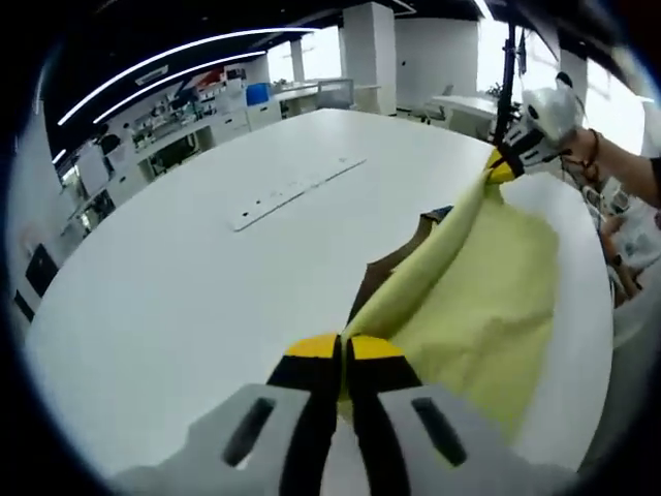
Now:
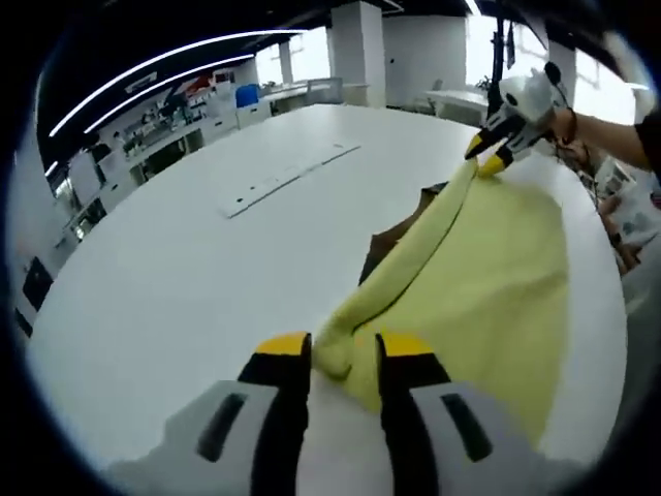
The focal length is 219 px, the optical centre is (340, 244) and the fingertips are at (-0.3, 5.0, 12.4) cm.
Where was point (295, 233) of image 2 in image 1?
[298, 254]
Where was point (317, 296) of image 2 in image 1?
[312, 321]
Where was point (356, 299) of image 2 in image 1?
[356, 324]
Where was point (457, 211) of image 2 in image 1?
[462, 239]
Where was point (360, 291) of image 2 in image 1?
[359, 318]
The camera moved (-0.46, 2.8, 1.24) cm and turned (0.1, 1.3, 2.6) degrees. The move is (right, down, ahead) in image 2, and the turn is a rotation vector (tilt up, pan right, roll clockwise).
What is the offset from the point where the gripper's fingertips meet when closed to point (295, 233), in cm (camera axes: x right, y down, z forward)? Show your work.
In image 1: (298, 254)
Lens distortion: too large to triangulate
Depth by eye ~ 24.0 cm
Right of the camera = (x - centre x) * depth / focal length = (295 - 340) * 24.0 / 219 = -4.9 cm
Down from the camera = (y - centre y) * depth / focal length = (233 - 244) * 24.0 / 219 = -1.2 cm
From the fingertips = (right, down, depth) - fingertips = (-4.9, -1.2, 24.0) - (-0.3, 5.0, 12.4) = (-4.6, -6.2, 11.6) cm
Is that point where the fingertips would close? no
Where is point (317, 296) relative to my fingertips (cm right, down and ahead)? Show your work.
In image 1: (312, 321)
Lens distortion: too large to triangulate
Depth by eye ~ 17.9 cm
Right of the camera = (x - centre x) * depth / focal length = (317 - 340) * 17.9 / 219 = -1.9 cm
Down from the camera = (y - centre y) * depth / focal length = (296 - 244) * 17.9 / 219 = 4.3 cm
From the fingertips = (right, down, depth) - fingertips = (-1.9, 4.3, 17.9) - (-0.3, 5.0, 12.4) = (-1.6, -0.7, 5.5) cm
Is that point where the fingertips would close? no
